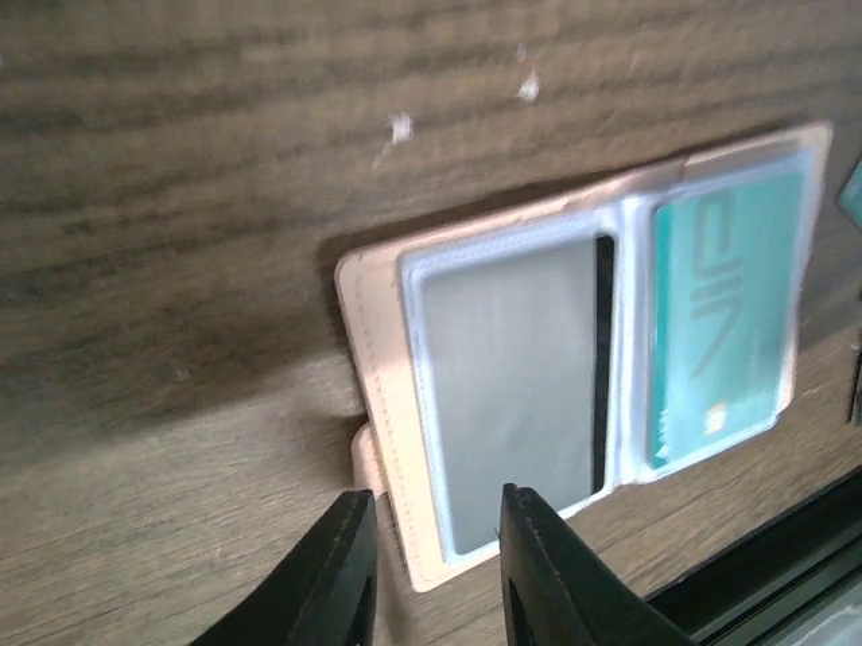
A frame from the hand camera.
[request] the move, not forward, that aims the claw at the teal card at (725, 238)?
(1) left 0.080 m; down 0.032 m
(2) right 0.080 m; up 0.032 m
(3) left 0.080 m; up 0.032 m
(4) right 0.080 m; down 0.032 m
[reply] 2
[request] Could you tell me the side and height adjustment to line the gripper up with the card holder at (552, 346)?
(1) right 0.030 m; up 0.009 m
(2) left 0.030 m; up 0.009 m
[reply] 1
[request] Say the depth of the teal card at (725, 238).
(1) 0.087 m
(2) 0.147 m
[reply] 2
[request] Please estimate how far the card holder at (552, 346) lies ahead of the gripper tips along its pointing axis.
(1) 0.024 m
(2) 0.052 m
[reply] 2
